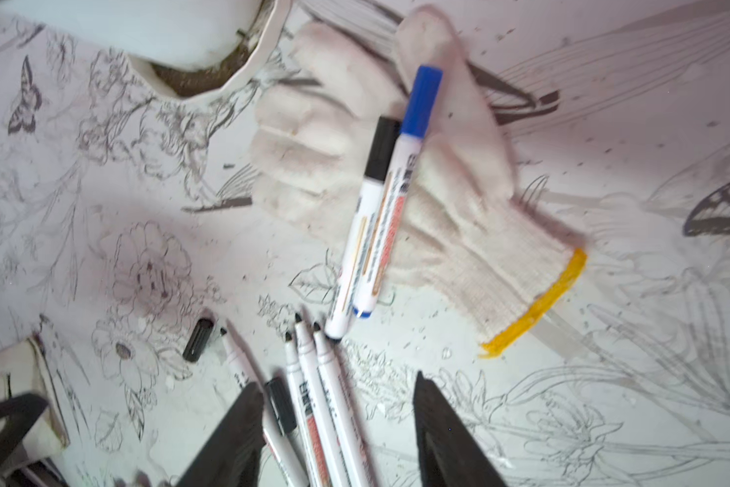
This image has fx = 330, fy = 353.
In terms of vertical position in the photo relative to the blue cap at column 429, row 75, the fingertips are further down.
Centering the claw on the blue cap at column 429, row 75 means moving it 4.7cm right and 7.0cm up.
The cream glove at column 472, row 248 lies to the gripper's right.
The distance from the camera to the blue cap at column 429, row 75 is 17.3cm.
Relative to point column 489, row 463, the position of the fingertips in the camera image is higher.
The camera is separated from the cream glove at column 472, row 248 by 18.3cm.
